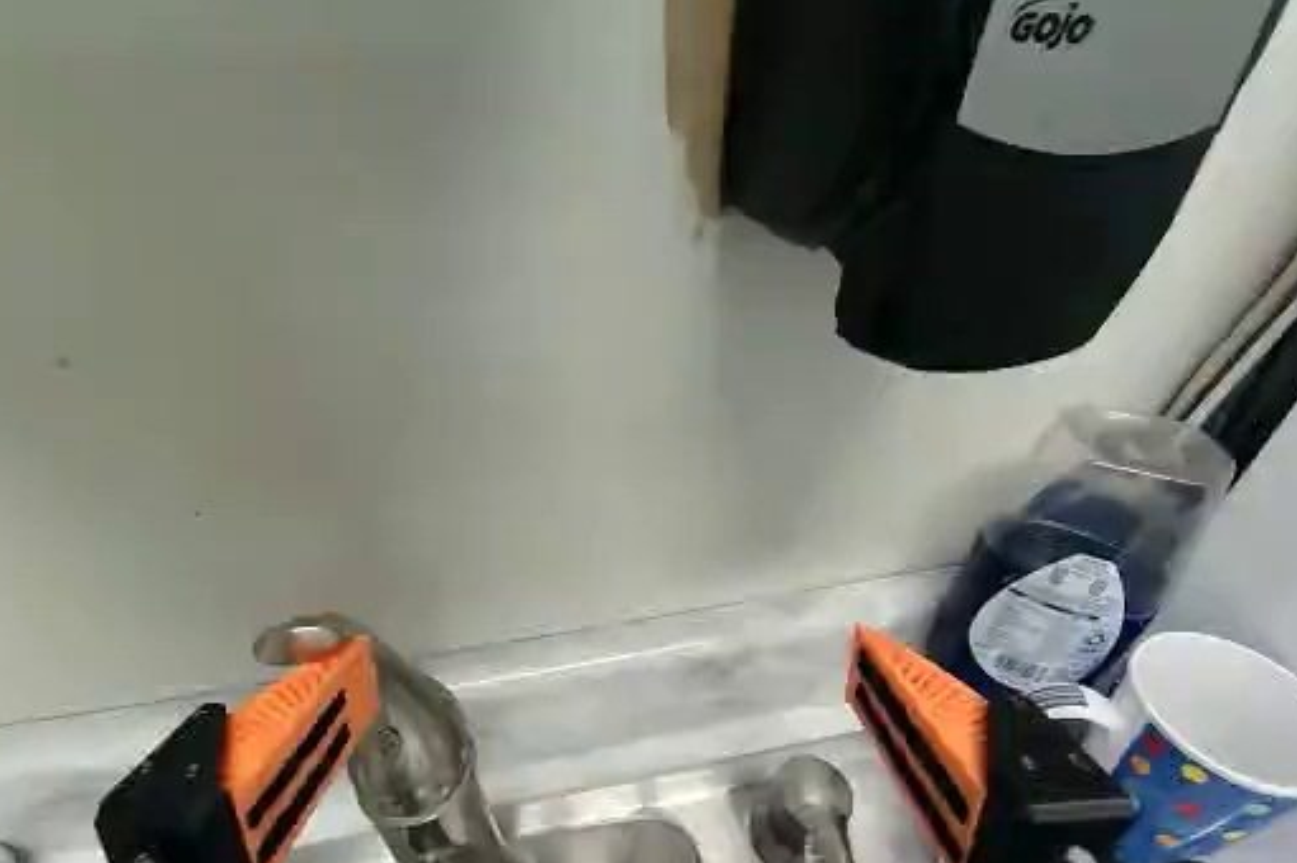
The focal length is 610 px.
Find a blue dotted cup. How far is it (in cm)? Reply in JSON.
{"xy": [1191, 816], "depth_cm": 27.6}
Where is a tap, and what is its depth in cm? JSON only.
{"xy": [435, 762], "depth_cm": 23.2}
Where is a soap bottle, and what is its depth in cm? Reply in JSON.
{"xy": [1044, 590], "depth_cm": 31.7}
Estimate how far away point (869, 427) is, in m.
0.317
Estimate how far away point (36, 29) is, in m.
0.160
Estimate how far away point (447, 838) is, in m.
0.249
